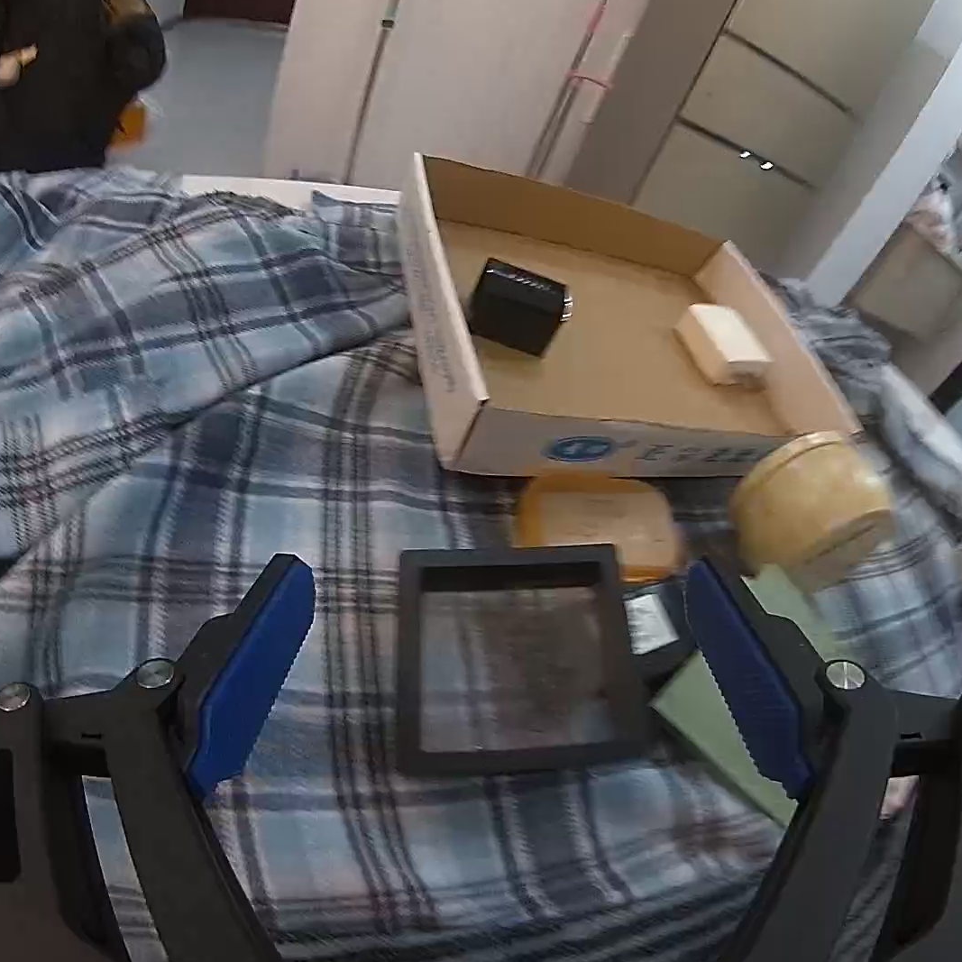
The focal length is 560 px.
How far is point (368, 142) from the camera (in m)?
1.466
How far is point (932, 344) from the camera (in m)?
2.029
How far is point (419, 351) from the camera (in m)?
0.227
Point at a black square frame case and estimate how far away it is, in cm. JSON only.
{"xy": [519, 659], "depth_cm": 16.7}
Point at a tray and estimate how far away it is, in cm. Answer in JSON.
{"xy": [465, 352], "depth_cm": 18.3}
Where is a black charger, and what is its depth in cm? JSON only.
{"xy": [519, 303], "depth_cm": 24.6}
